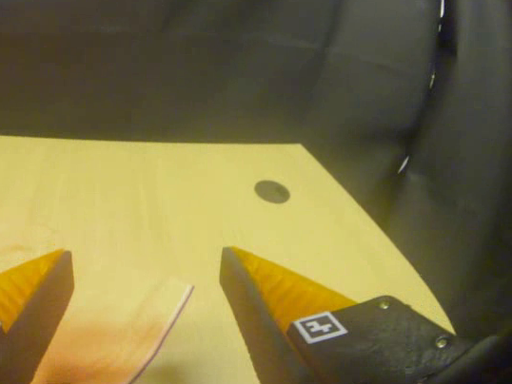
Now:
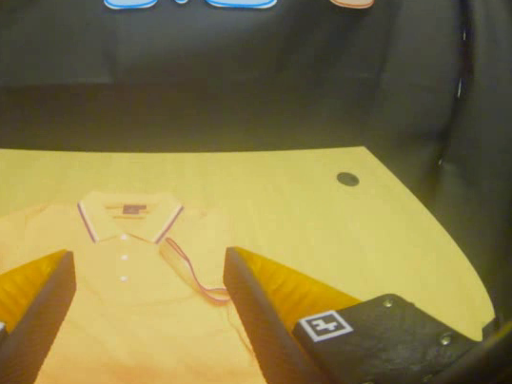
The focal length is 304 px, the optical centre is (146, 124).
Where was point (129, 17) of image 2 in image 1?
out of view
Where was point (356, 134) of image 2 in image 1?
[290, 127]
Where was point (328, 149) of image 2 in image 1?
[247, 145]
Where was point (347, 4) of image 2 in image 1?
out of view
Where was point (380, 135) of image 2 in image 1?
[323, 130]
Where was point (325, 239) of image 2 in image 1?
[212, 297]
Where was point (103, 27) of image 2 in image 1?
out of view
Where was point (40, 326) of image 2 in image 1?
on the gripper
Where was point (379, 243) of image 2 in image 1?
hidden
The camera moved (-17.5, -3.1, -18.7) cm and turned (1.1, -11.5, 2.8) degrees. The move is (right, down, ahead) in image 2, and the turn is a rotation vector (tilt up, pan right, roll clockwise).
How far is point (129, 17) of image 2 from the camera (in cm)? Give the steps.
Match in image 1: out of view, so can't triangulate
Depth ≈ 58.0 cm
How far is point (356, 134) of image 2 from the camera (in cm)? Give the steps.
Match in image 1: (290, 127)
Lens distortion: too large to triangulate
Depth ≈ 64.5 cm
